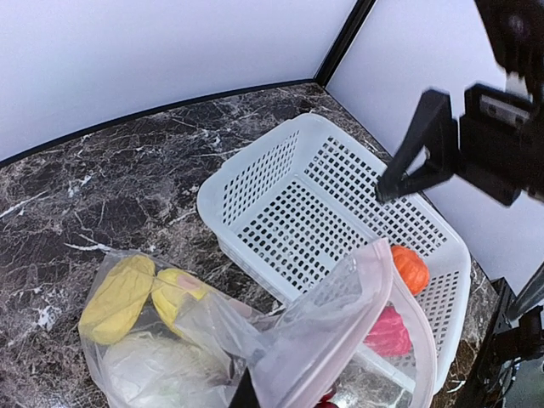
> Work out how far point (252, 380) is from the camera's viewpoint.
About 7.0 centimeters from the camera.
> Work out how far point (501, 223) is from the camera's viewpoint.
About 52.8 centimeters from the camera.
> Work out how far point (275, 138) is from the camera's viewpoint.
About 36.9 centimeters from the camera.
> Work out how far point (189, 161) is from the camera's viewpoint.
About 43.0 centimeters from the camera.
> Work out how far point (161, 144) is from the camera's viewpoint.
About 43.1 centimeters from the camera.
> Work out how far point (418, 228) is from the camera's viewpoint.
About 41.0 centimeters from the camera.
